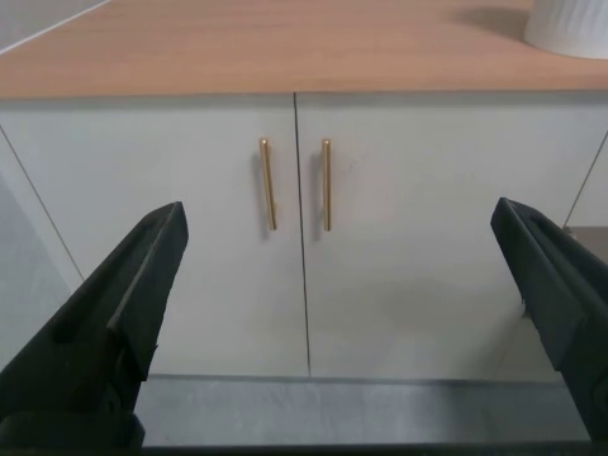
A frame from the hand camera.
Input: Estimate the distance that separates the double cabinet doors near <416, 241> and pixel <34, 260>. Tell me briefly.
Output: Estimated: 0.620 m.
Input: Estimate how far from the lens pixel <8, 165> is. Tell me briefly.
Output: Depth: 0.595 m.
Input: depth from camera for the double cabinet doors near <416, 241>
Tell me briefly.
Output: Around 0.657 m.
